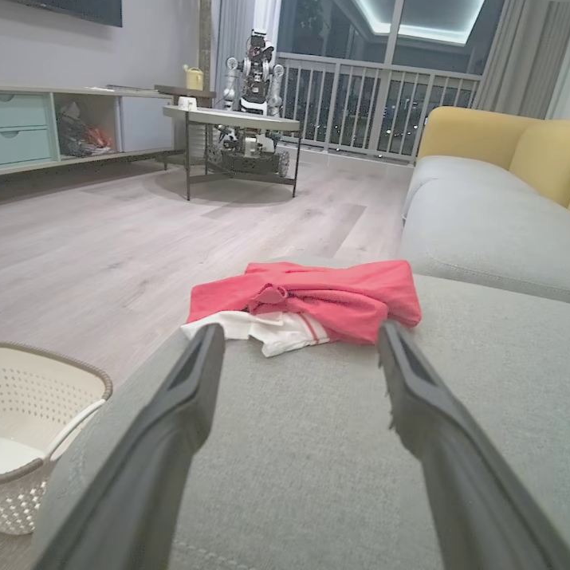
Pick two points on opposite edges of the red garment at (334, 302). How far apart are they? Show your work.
True span ~ 23.7 cm
Edges: (190, 305), (417, 301)
Apparent span = sqrt((417 - 190)**2 + (305 - 301)**2) = 227 px
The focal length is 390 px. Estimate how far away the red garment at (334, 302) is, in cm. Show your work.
Depth = focal length * true span / apparent span = 390 * 23.7 / 227 = 40.7 cm
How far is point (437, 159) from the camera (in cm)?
233.5
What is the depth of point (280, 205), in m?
2.223
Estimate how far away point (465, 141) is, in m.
2.514
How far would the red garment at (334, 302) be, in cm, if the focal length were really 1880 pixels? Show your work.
Depth = focal length * true span / apparent span = 1880 * 23.7 / 227 = 196.3 cm
